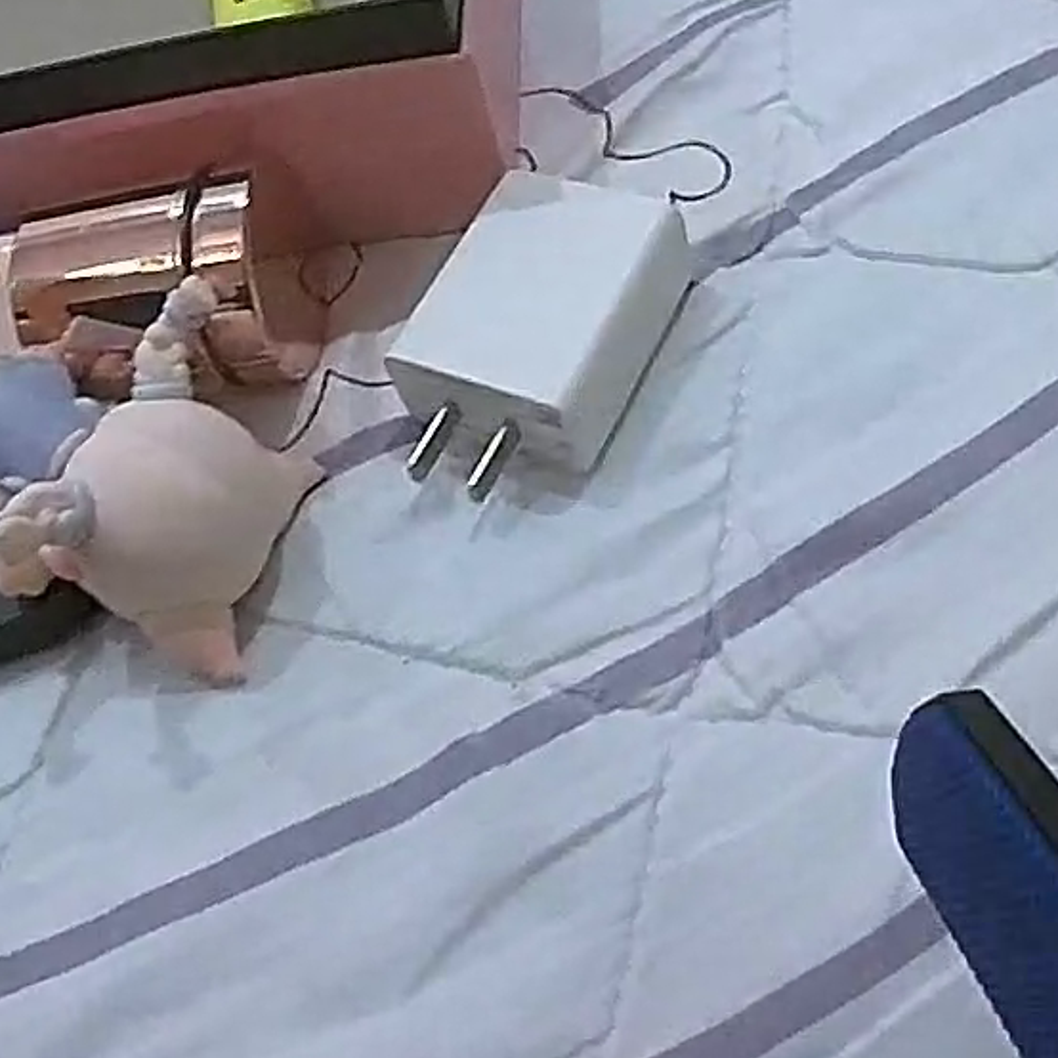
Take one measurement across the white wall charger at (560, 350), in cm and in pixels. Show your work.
Actual size ≈ 4.2 cm
Opposite edges: (433, 282), (635, 390)
Size in pixels = √((635 - 433)² + (390 - 282)²) = 229 px
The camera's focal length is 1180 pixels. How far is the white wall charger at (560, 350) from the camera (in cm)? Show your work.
Distance from the camera = focal length × actual size / size in pixels = 1180 × 4.2 / 229 = 21.6 cm
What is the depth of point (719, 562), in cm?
18.9
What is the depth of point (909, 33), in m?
0.252
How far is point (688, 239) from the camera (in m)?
0.233
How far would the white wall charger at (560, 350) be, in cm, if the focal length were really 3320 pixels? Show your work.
Distance from the camera = focal length × actual size / size in pixels = 3320 × 4.2 / 229 = 60.9 cm
